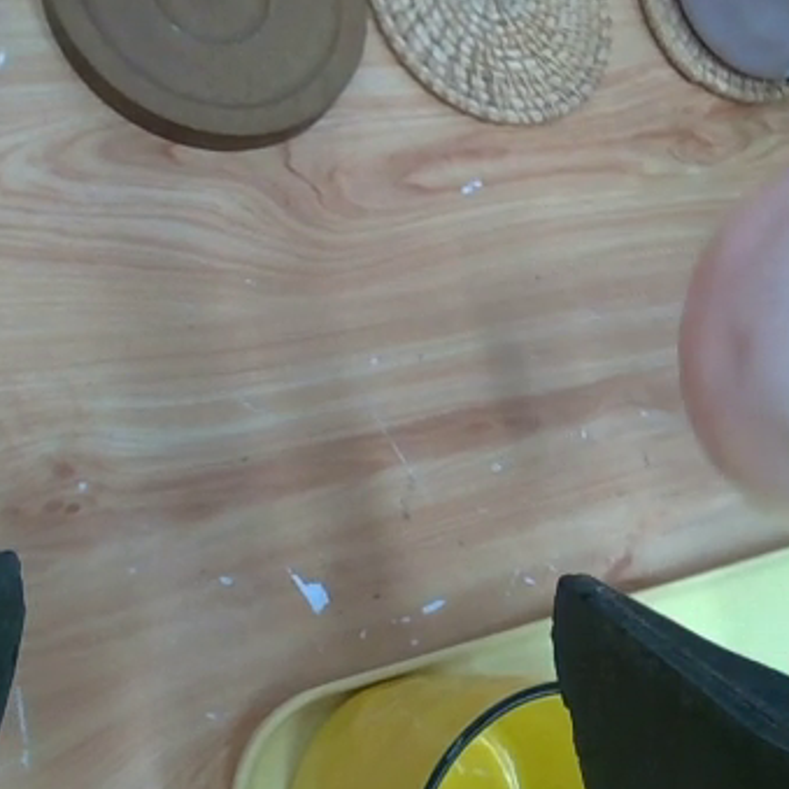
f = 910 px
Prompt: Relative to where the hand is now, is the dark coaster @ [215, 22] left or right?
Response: Left.

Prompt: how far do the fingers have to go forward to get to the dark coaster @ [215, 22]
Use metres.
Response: About 0.222 metres.

